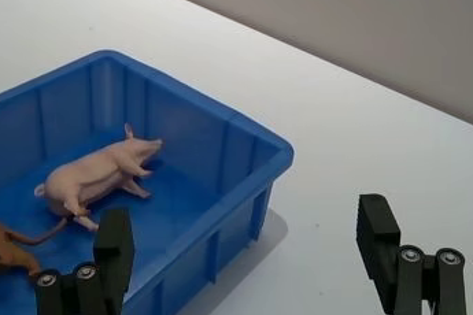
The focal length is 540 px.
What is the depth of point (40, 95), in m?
0.375
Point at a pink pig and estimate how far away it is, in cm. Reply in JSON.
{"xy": [87, 180], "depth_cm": 35.9}
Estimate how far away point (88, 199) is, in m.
0.362
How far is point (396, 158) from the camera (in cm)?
45.9
